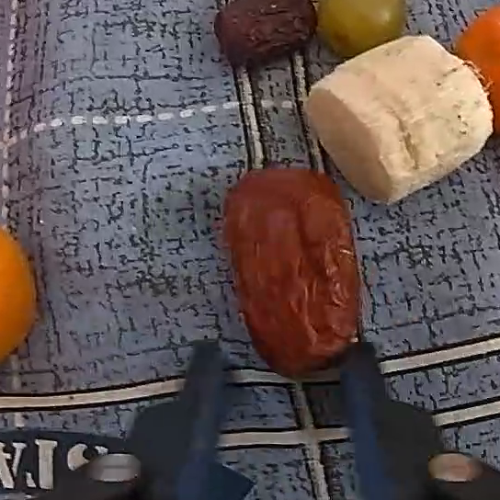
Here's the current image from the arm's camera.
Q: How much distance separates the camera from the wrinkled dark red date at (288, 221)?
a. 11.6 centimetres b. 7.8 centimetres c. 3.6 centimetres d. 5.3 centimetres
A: a. 11.6 centimetres
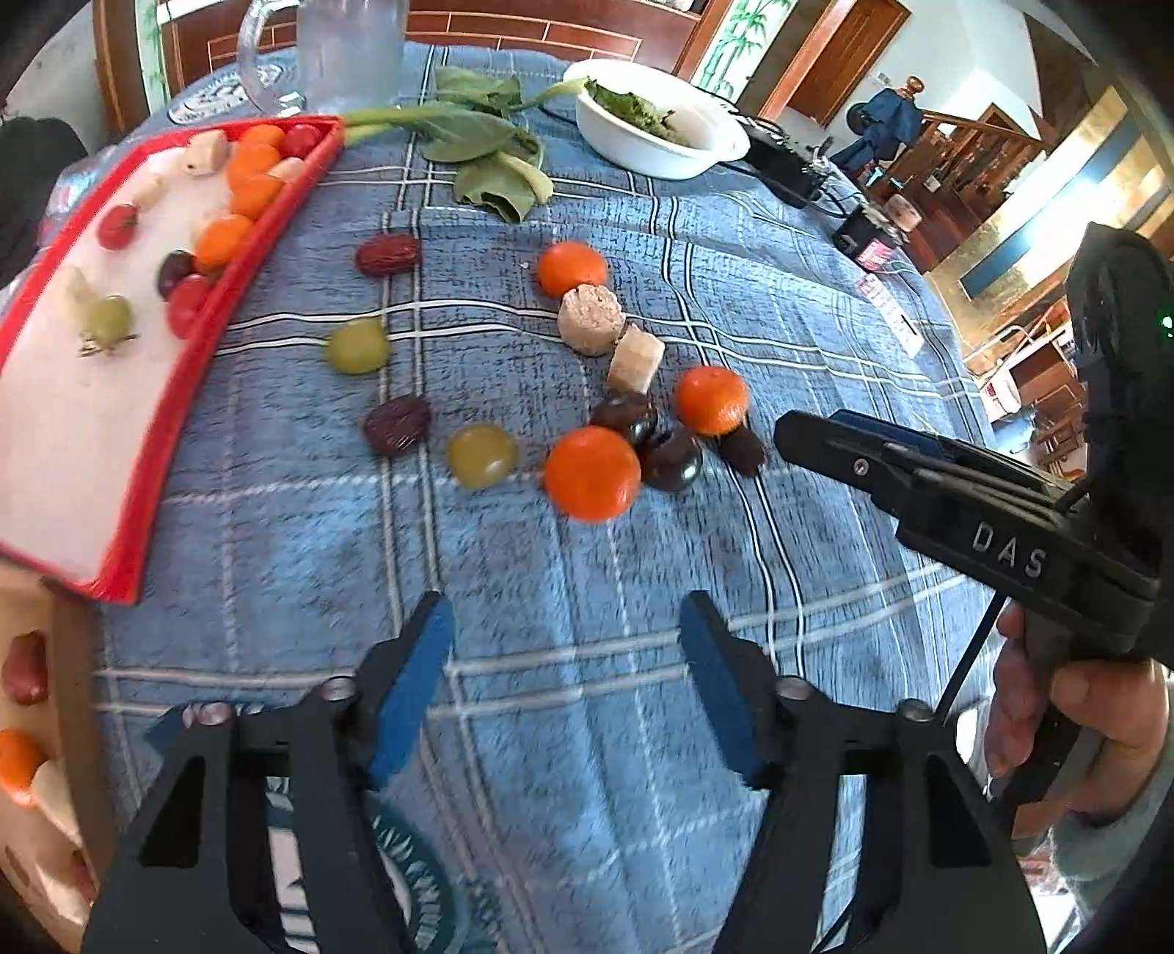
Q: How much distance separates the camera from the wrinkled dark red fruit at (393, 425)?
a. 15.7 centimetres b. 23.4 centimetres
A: a. 15.7 centimetres
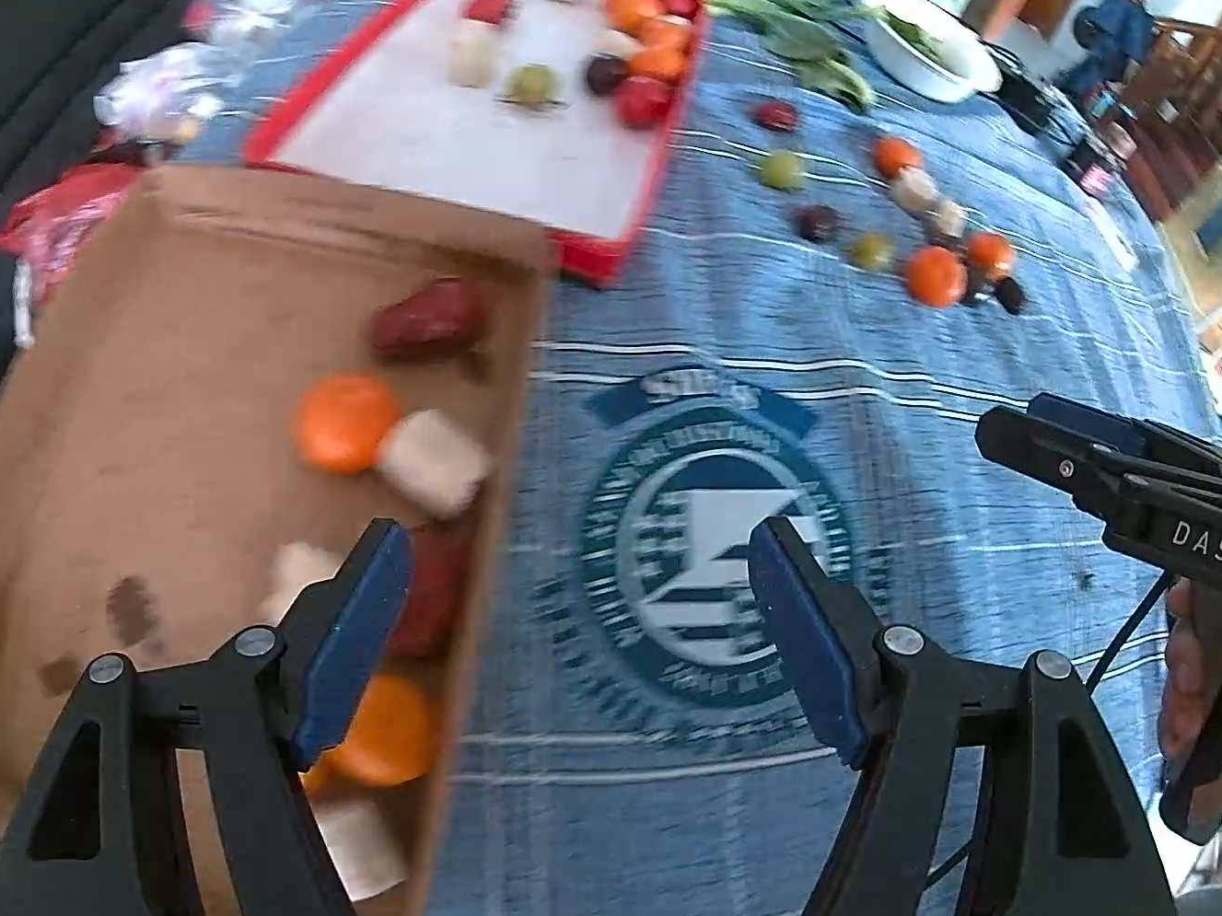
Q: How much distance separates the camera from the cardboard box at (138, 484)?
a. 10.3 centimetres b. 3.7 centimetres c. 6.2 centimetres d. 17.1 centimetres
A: d. 17.1 centimetres
